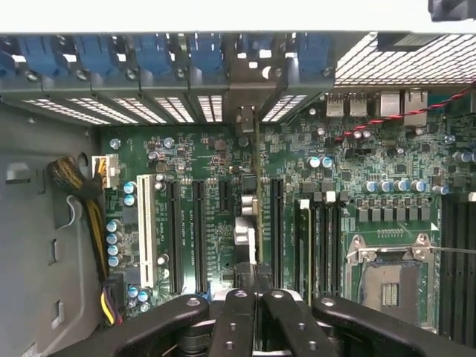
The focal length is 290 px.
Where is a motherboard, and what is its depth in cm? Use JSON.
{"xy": [344, 211], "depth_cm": 23.9}
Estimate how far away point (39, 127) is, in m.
0.16
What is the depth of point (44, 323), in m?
0.16
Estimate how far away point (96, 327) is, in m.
0.23
